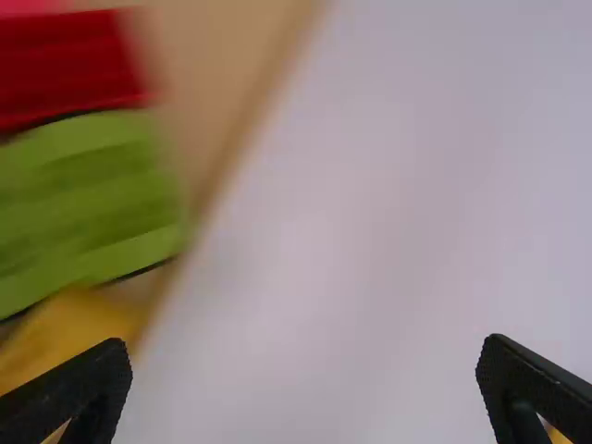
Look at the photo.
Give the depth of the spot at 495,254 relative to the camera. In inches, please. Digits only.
9.9
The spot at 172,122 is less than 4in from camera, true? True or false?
False.
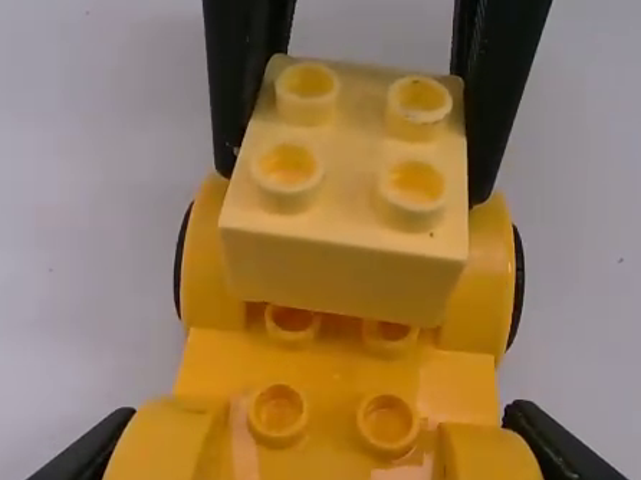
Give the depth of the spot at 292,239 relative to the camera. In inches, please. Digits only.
3.0
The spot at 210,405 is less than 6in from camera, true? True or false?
True.
